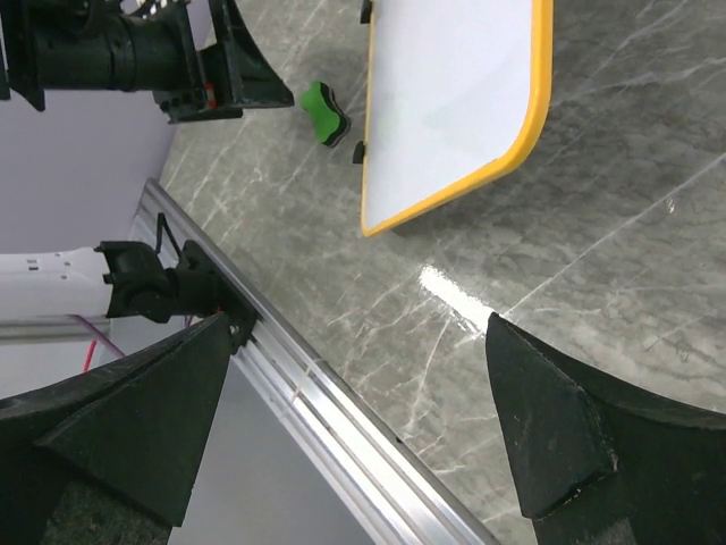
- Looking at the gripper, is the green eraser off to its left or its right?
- Left
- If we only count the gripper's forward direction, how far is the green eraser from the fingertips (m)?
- Roughly 0.340 m
